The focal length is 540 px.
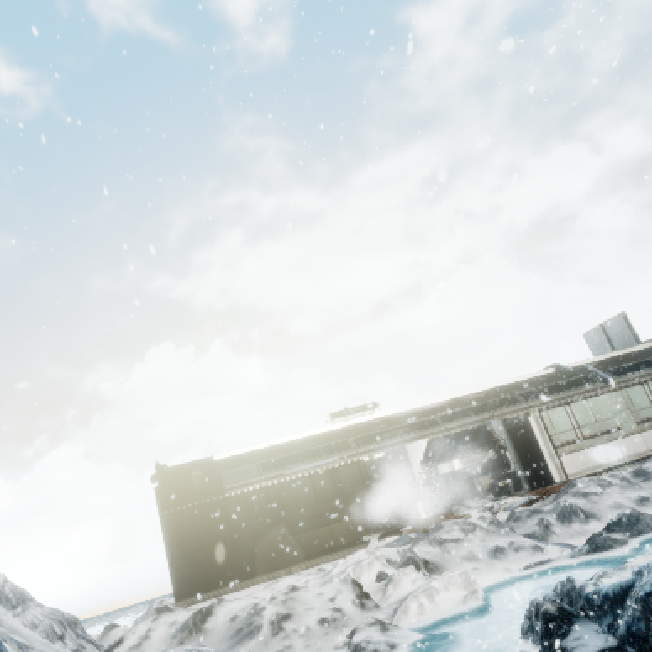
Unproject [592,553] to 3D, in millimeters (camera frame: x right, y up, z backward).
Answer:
(5879, -5130, -12292)

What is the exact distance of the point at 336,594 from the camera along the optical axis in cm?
1205

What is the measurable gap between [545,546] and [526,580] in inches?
65.6

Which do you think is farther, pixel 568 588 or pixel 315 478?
pixel 315 478

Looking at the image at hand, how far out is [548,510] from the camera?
605 inches

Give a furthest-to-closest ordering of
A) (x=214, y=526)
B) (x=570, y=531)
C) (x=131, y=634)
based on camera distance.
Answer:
(x=214, y=526) → (x=570, y=531) → (x=131, y=634)

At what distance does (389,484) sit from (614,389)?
394 inches

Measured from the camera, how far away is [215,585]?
54.9 feet

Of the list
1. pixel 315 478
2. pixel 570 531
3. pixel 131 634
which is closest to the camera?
pixel 131 634

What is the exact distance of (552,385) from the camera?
2351 centimetres

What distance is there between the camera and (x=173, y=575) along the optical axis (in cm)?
1662

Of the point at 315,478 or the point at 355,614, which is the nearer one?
the point at 355,614

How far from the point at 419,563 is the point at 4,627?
9.30 m

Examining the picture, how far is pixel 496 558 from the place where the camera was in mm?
13289

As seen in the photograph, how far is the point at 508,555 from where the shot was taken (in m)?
13.3

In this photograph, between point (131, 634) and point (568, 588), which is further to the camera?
point (131, 634)

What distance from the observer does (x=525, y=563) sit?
1293cm

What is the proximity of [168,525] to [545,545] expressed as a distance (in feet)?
36.8

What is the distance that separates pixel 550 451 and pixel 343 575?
35.6 ft

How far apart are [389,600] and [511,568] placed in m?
3.14

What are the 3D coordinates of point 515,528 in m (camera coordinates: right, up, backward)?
(5.30, -5.82, -15.52)

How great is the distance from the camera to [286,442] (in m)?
21.6

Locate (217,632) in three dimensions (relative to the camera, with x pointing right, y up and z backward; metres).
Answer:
(-2.49, -7.00, -11.86)
